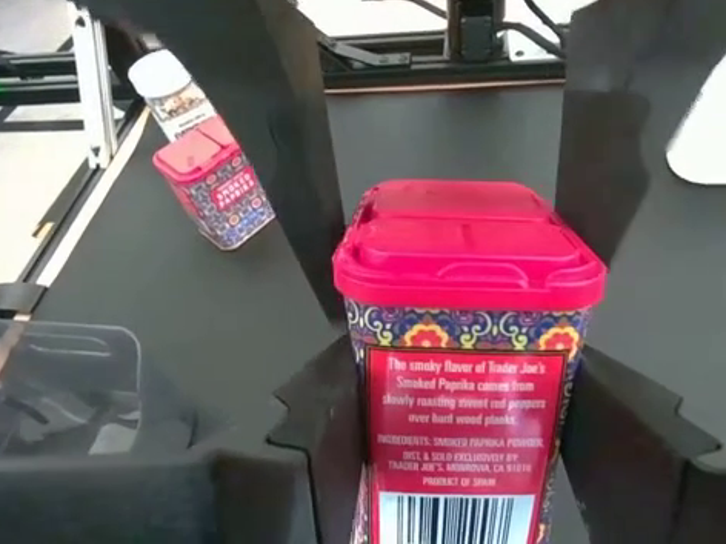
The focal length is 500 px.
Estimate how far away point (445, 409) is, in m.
0.089
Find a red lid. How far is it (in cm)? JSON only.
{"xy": [472, 260], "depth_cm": 8.3}
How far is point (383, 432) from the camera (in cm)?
9.1
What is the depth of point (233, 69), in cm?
8.6
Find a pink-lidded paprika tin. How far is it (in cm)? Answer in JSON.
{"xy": [203, 166], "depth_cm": 34.3}
